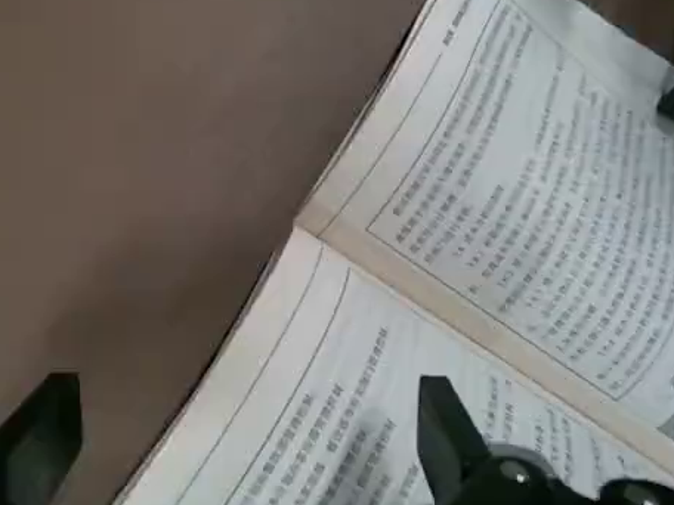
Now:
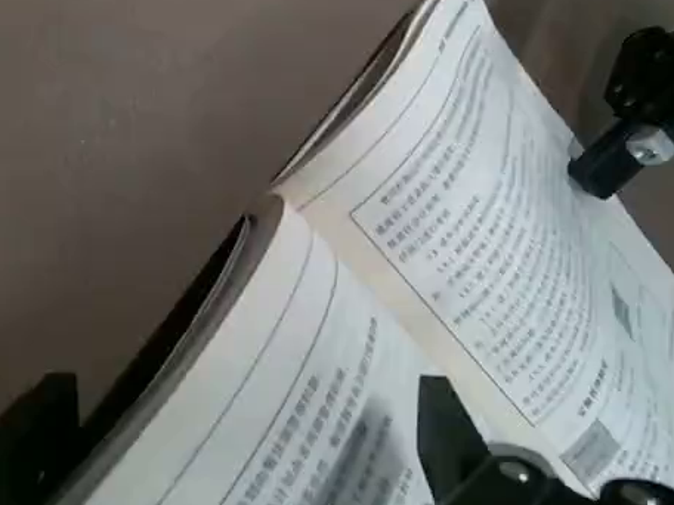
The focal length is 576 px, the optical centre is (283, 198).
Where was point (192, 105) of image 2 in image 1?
[213, 161]
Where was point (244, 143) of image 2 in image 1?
[266, 182]
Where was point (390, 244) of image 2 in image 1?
[413, 249]
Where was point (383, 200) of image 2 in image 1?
[395, 211]
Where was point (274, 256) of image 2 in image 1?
[271, 295]
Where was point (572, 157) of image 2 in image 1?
[664, 92]
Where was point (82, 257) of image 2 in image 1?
[140, 310]
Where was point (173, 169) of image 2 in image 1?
[204, 221]
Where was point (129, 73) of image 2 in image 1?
[154, 150]
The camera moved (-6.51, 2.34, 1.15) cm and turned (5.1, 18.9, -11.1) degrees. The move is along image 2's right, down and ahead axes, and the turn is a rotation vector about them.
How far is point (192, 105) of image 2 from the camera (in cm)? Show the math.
In image 1: (213, 161)
Lens distortion: small
Without the rotation = (213, 161) rotated by (-5.1, -18.9, 11.1) degrees = (10, 178)
Disparity in x = 10 - 192 = -182 px
Pixels from centre = 10 - 283 = -273 px
Depth = (focal length · move right - pixels from centre · move ahead) / disparity = (576 · (-6.51) - (-273) · 1.15) / (-182) = (-3749.76 - (-313.95)) / (-182) = -3435.81 / (-182) = 18.9 cm
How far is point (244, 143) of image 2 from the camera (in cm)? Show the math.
In image 1: (266, 182)
Lens distortion: small
Without the rotation = (266, 182) rotated by (-5.1, -18.9, 11.1) degrees = (66, 212)
Disparity in x = 66 - 244 = -178 px
Pixels from centre = 66 - 283 = -217 px
Depth = (focal length · move right - pixels from centre · move ahead) / disparity = (576 · (-6.51) - (-217) · 1.15) / (-178) = (-3749.76 - (-249.55)) / (-178) = -3500.21 / (-178) = 19.7 cm
